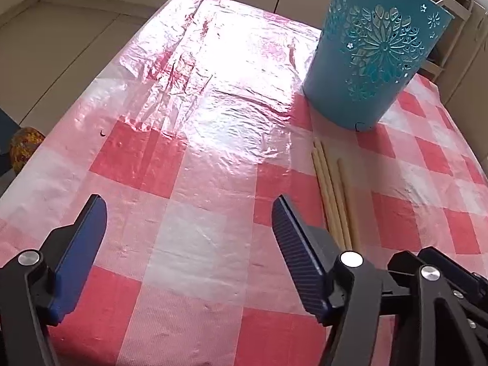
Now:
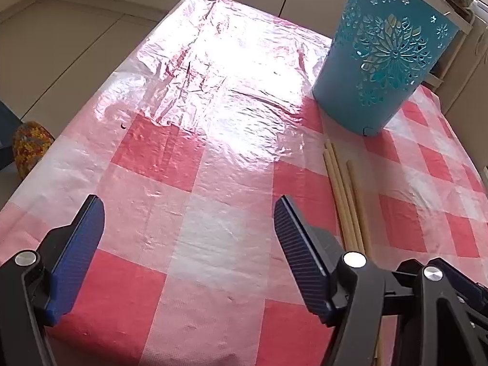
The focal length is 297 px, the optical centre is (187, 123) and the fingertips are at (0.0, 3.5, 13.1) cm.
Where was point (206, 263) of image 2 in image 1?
[182, 271]
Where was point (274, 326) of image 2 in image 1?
[252, 334]
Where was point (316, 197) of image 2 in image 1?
[302, 198]
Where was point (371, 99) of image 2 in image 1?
[362, 94]
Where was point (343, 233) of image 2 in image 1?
[331, 235]
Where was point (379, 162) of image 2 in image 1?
[372, 159]
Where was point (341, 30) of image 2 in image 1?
[328, 23]
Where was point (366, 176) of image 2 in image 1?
[358, 174]
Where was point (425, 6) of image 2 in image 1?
out of view
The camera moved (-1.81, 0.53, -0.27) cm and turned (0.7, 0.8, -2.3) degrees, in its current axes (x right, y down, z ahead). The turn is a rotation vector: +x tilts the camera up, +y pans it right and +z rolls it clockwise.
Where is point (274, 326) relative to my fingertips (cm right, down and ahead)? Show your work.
Match in image 1: (252, 334)
Lens distortion: too large to triangulate
Depth by eye ≈ 12.4 cm
Right of the camera ≈ 4.6 cm
Down from the camera ≈ 10.7 cm
From the fingertips = (right, down, depth) - fingertips = (4.6, 10.7, 12.4) - (0.0, 3.5, 13.1) = (4.6, 7.2, -0.7) cm
Between the fingers? no
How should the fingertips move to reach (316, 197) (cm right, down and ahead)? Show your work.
Match in image 1: (302, 198)
Lens distortion: too large to triangulate
Depth by eye ≈ 20.3 cm
Right of the camera ≈ 9.7 cm
Down from the camera ≈ 5.6 cm
From the fingertips = (right, down, depth) - fingertips = (9.7, 5.6, 20.3) - (0.0, 3.5, 13.1) = (9.7, 2.1, 7.2) cm
Between the fingers? no
